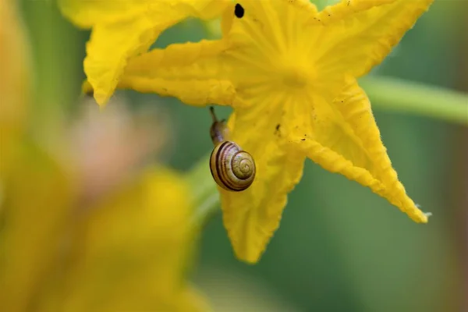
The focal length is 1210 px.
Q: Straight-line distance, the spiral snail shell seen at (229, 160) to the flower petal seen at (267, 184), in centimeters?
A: about 1.4 cm
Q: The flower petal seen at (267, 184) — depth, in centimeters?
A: about 21.9 cm
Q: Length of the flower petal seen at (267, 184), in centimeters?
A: about 3.0 cm
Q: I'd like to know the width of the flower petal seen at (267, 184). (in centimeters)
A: about 1.4 cm
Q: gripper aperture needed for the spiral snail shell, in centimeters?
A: about 0.7 cm
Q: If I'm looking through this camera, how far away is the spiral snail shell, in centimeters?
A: about 20.7 cm
